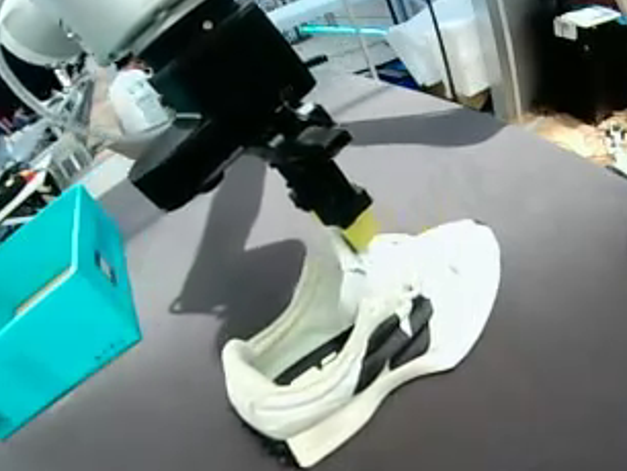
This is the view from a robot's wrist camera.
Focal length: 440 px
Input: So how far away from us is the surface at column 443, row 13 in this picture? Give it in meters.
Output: 1.987 m
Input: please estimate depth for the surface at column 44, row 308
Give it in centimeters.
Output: 44.6 cm
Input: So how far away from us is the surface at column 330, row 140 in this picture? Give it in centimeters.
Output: 22.0 cm
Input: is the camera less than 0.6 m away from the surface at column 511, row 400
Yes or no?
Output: yes
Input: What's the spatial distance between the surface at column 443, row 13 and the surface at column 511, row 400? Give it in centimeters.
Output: 218.9 cm
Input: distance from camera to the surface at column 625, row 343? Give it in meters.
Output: 0.311 m
